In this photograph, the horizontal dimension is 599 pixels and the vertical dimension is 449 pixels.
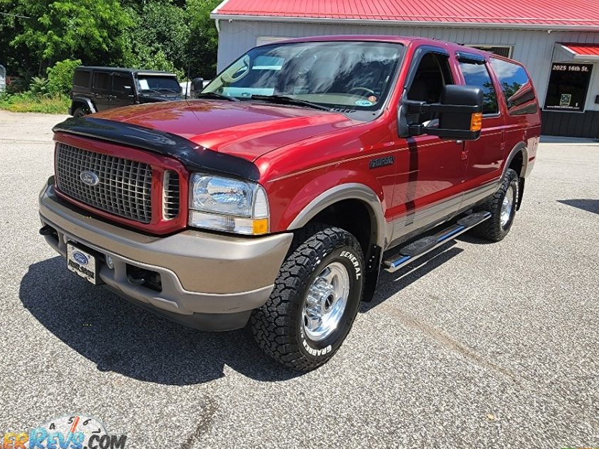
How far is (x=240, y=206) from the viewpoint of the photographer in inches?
93.5

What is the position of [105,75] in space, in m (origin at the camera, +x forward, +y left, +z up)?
(13.76, 5.49, 4.20)

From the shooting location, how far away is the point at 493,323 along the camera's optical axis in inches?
149

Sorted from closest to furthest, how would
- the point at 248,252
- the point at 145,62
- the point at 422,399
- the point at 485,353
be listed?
the point at 248,252 < the point at 422,399 < the point at 485,353 < the point at 145,62

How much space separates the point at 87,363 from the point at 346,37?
301 cm

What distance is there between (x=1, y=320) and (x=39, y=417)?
115cm

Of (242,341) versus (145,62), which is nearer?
(242,341)

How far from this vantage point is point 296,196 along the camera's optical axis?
2553 mm

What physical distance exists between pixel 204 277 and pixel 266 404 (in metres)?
0.82

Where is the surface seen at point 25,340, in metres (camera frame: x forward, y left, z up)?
(3.04, 1.72, -0.73)

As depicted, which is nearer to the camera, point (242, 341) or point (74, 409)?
point (74, 409)

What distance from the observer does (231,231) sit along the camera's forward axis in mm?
2387

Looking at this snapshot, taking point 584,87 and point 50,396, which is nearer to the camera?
point 50,396

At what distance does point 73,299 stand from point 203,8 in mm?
40012

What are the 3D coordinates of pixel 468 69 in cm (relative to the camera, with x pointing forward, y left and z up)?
(451, -153, 140)

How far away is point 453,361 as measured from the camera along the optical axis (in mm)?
3202

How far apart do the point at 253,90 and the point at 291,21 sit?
14615mm

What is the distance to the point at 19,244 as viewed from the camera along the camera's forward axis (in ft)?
15.4

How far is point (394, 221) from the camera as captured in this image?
346 cm

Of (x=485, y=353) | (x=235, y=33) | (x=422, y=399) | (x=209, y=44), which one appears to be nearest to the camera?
(x=422, y=399)

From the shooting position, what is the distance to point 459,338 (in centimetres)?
353

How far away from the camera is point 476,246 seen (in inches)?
225

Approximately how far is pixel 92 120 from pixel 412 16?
57.7 feet
